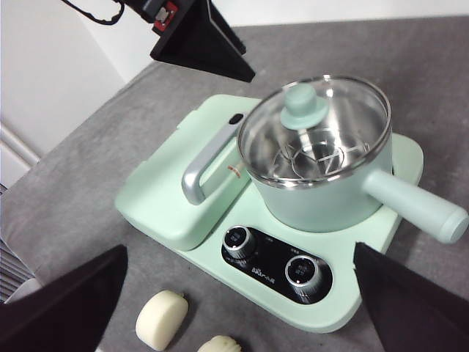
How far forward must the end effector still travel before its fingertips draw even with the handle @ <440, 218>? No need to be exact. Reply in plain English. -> The along-axis distance from the fingertips to the handle @ <440, 218> works out to 12 cm.
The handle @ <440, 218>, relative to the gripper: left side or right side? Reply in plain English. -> Measured against the claw, the handle @ <440, 218> lies right.
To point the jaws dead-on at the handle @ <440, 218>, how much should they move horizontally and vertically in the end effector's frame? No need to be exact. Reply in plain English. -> The in-plane displacement from the gripper axis to the handle @ <440, 218> amounts to 15 cm to the right and 5 cm down.
